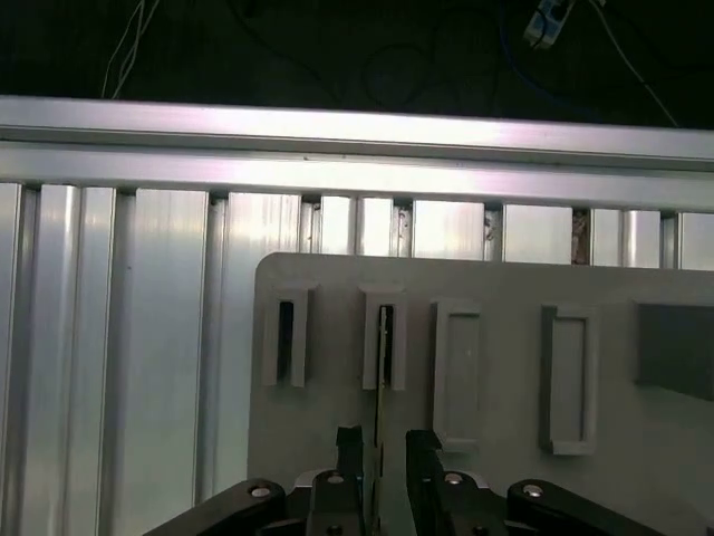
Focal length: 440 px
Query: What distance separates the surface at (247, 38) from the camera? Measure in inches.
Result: Approximately 40.5 in.
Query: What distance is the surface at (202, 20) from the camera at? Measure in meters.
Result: Approximately 1.029 m.
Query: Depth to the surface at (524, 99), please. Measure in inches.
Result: Approximately 40.9 in.
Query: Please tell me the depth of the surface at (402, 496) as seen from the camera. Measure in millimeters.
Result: Approximately 180 mm.
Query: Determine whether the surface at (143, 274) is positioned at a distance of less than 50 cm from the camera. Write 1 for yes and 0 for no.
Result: 1
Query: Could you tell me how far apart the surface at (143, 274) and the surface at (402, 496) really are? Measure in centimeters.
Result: Approximately 14.3 cm.
